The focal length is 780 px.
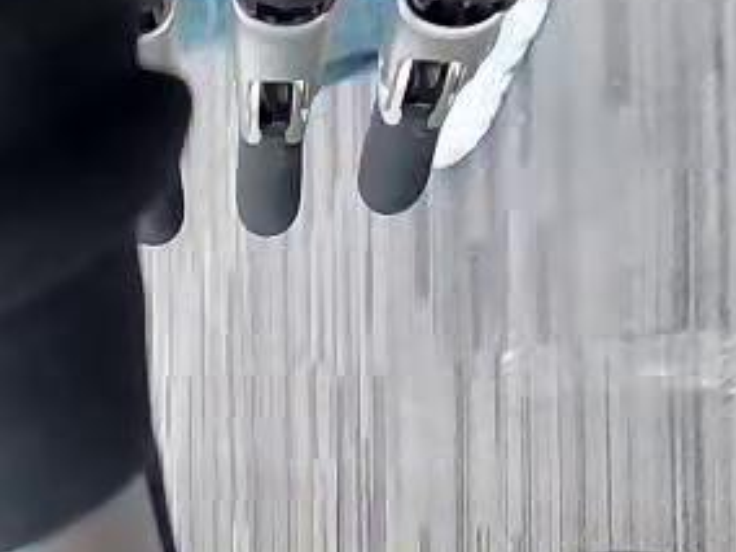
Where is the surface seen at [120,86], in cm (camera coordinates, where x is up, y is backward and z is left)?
(1.3, -5.6, 1.7)

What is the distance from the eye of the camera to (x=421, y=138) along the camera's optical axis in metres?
0.177

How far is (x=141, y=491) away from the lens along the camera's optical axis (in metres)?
0.063

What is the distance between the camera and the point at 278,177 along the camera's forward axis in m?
0.211

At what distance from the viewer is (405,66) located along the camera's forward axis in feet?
0.509

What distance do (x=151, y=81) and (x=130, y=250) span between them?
12mm

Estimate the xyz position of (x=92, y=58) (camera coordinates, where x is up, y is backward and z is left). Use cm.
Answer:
(1.5, -5.3, 1.9)

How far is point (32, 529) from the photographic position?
0.054 meters

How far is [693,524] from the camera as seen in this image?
73.6 centimetres

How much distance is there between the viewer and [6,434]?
52 mm

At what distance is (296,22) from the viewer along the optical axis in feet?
0.506

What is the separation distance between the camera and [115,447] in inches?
2.35

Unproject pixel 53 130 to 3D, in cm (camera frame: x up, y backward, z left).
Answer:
(1.0, -5.1, 2.1)
